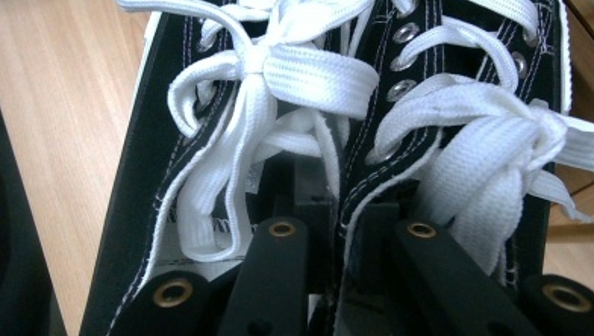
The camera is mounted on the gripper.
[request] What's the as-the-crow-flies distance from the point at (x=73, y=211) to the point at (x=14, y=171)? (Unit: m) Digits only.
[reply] 0.104
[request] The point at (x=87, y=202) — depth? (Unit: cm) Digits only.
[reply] 25.9
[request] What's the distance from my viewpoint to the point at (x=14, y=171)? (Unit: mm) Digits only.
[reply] 304
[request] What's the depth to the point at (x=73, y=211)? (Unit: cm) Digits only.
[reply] 25.6
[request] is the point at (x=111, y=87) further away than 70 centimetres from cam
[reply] no
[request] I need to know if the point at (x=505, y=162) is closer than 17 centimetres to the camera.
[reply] yes
